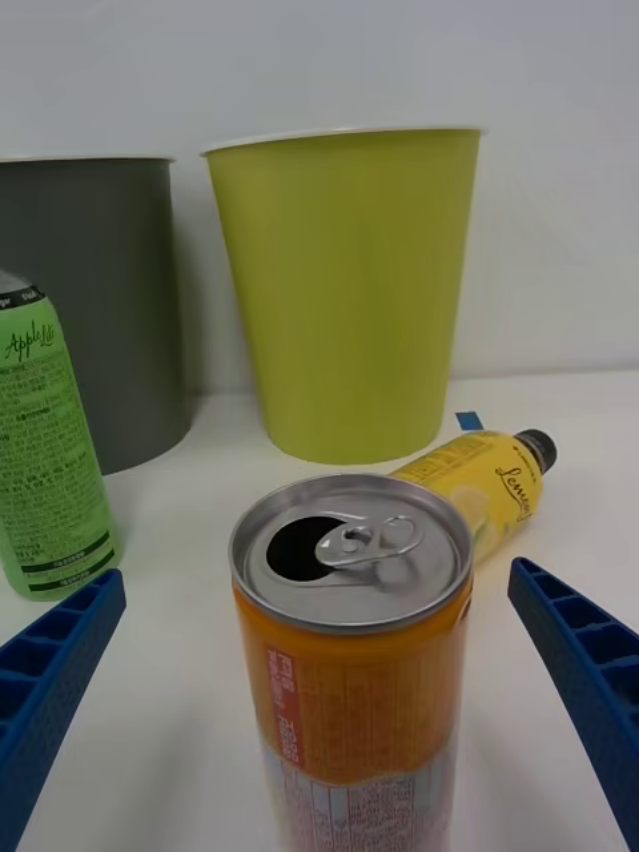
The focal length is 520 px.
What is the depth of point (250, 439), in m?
0.462
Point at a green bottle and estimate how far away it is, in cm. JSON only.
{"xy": [45, 454], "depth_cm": 25.9}
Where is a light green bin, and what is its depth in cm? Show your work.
Location: (350, 288)
Endpoints: (341, 132), (349, 463)
Size in the image = sqrt((349 - 341)**2 + (463 - 132)**2) = 331 px
Physical size ~ 23.0 cm
Distance from the camera = focal length * physical size / size in the image = 520 * 23.0 / 331 = 36.1 cm
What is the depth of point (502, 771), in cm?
19.4
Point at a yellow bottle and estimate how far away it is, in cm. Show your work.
Location: (474, 487)
Endpoints: (454, 439), (528, 519)
Size in the image = sqrt((528 - 454)**2 + (519 - 439)**2) = 109 px
Physical size ~ 6.0 cm
Distance from the camera = focal length * physical size / size in the image = 520 * 6.0 / 109 = 28.6 cm
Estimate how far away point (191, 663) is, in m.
0.248
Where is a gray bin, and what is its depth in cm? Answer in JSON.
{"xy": [93, 308], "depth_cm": 36.4}
